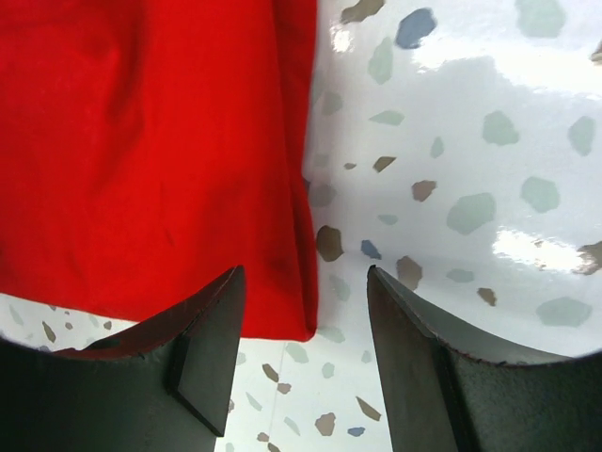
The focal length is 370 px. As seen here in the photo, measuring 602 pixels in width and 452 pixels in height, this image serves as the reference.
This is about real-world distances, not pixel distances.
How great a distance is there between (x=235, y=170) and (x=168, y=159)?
1.55 inches

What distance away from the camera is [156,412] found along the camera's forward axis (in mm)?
65

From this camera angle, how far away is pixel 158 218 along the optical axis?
0.656 ft

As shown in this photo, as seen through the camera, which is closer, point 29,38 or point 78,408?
point 78,408

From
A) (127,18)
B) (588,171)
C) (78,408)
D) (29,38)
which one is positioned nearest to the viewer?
(78,408)

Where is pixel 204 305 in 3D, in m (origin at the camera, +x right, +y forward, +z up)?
(-0.028, 0.100, -0.020)

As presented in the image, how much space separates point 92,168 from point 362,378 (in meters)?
0.191

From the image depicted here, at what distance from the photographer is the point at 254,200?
0.171m

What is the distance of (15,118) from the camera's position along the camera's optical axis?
0.714 feet

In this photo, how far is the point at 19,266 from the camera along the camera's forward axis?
0.251 meters

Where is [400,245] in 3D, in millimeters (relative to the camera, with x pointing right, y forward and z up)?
(42, 172, -6)

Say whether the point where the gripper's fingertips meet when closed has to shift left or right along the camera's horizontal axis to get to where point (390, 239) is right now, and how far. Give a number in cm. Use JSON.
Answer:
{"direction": "right", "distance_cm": 4.0}

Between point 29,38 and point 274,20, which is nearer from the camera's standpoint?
point 274,20

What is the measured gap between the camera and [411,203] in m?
0.164

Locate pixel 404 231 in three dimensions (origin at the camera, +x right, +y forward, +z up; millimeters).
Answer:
(44, 169, 0)

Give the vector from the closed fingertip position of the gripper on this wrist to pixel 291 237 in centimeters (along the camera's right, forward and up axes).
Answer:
(-0.7, 2.6, 1.5)

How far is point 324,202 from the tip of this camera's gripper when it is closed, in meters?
0.044

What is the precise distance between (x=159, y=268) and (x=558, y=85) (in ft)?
0.675

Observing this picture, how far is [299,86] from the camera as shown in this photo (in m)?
0.157

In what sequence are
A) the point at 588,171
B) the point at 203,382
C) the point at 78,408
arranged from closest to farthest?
the point at 78,408 → the point at 203,382 → the point at 588,171

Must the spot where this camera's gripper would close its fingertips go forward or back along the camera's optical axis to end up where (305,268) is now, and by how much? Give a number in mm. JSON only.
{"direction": "forward", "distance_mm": 36}

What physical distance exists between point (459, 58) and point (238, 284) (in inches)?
4.66

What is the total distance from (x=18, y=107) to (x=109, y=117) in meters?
0.073

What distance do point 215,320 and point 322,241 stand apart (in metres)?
0.092

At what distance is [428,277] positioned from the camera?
172 millimetres

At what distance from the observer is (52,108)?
20.4 centimetres
